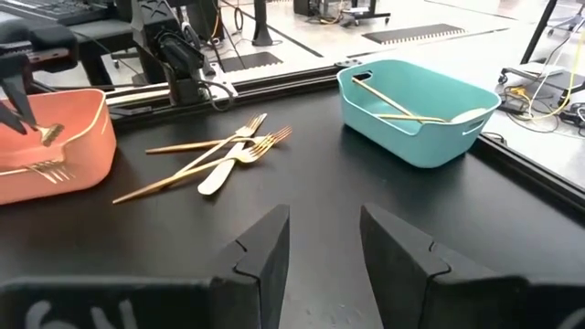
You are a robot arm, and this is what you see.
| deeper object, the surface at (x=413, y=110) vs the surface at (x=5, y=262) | the surface at (x=413, y=110) |
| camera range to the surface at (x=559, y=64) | 2.95 m |
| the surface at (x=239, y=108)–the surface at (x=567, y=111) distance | 3.07 m |
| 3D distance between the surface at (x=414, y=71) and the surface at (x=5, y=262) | 0.58 m |
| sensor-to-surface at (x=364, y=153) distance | 0.43 m |
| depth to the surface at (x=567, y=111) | 2.47 m |
